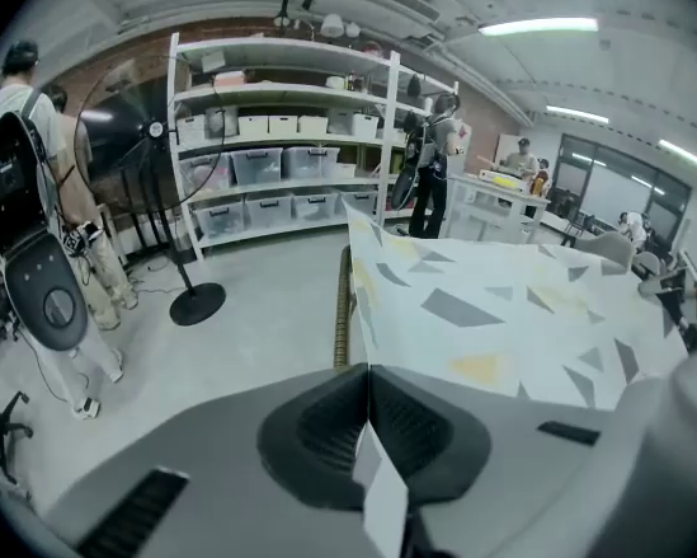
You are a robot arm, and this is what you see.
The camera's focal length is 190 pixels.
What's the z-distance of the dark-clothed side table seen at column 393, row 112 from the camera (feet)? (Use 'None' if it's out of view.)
None
At which pixel can you see the standing fan, and how far away, in feet? (Use 'None' if it's out of view.)
column 197, row 303, 3.8 ft
whether the point at column 268, row 172 is farther from the viewer than the table seen at column 464, row 312
(Use 'None' if it's out of view.)
yes
